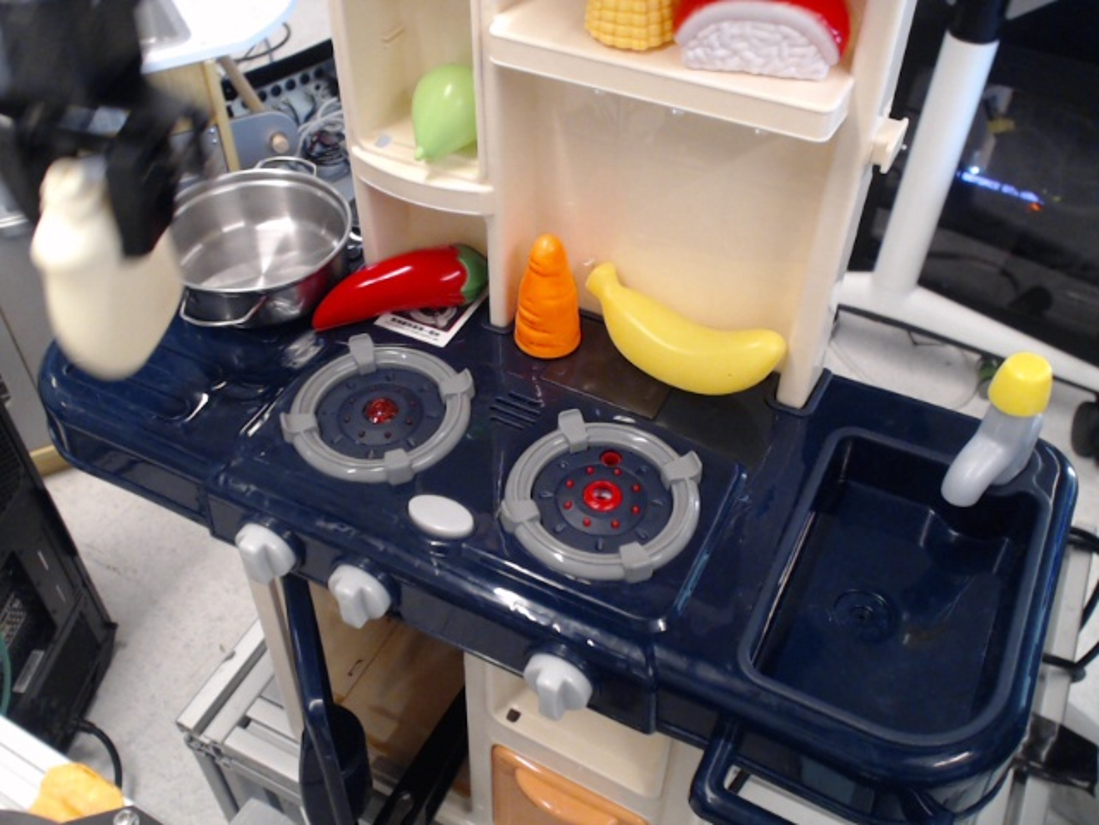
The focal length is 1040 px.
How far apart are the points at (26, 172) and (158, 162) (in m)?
0.054
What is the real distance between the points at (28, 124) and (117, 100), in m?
0.043
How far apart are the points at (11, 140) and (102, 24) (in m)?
0.056
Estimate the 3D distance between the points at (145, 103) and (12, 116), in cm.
5.4
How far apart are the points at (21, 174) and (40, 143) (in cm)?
1.5
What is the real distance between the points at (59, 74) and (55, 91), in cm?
0.8
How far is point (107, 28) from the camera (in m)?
0.346
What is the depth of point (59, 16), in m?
0.321
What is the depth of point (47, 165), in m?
0.391
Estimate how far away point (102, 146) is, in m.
0.365
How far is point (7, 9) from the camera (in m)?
0.323
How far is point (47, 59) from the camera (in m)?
0.334
